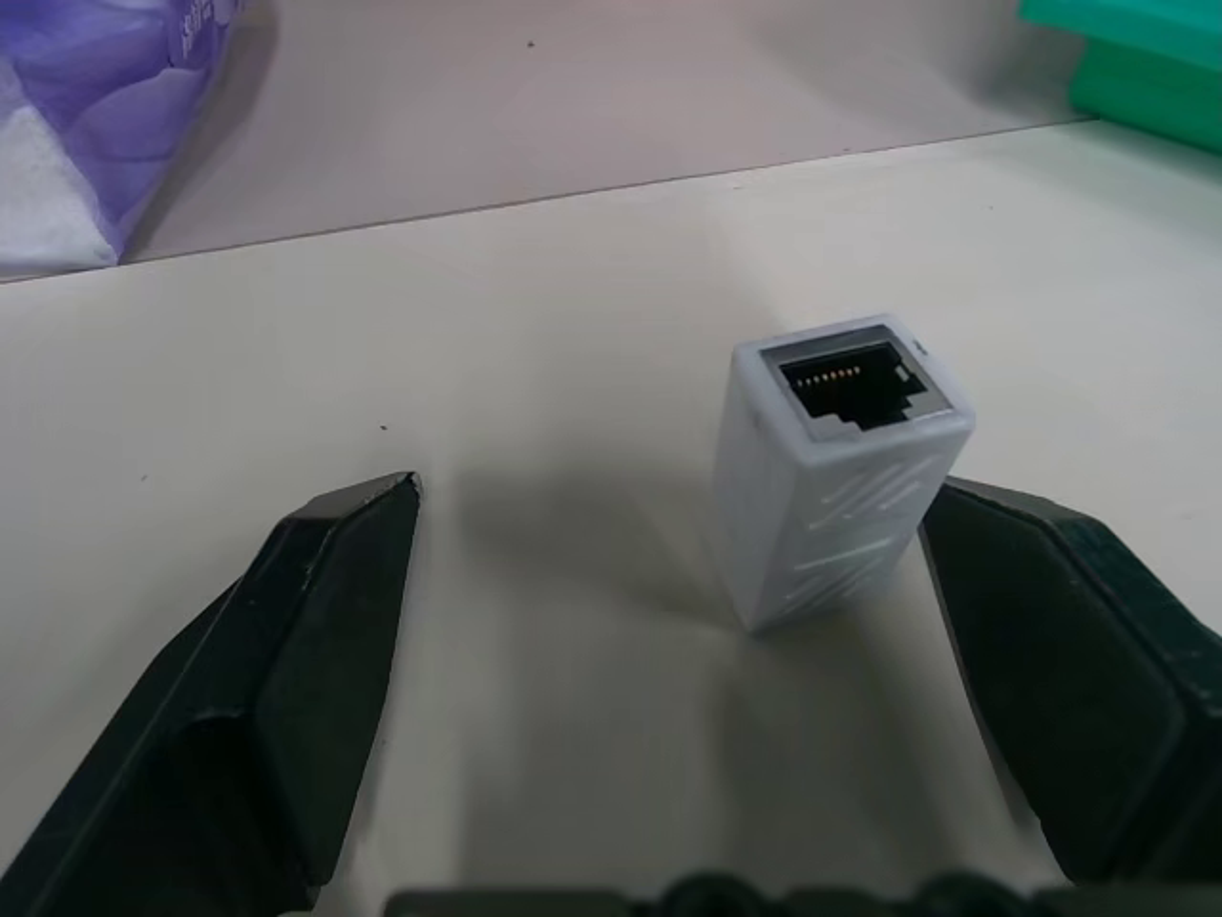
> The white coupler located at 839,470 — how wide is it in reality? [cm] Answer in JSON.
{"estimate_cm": 3.0}
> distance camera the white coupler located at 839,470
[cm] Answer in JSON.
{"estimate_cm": 7.5}
